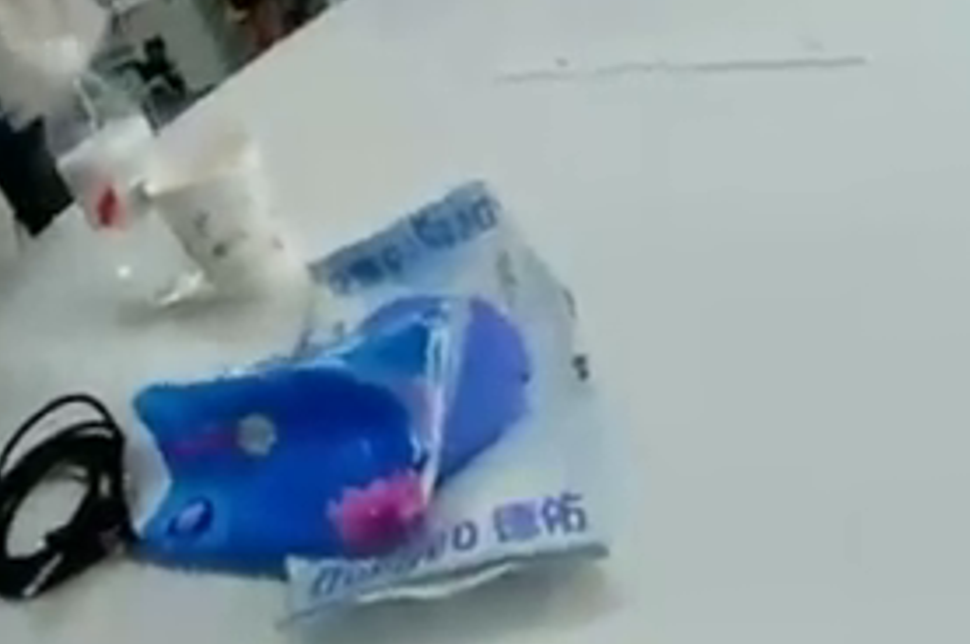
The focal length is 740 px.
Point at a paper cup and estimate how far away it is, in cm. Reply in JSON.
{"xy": [208, 197], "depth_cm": 36.6}
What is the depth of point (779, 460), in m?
0.219
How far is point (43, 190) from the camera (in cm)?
77.8
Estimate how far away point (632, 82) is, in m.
0.477
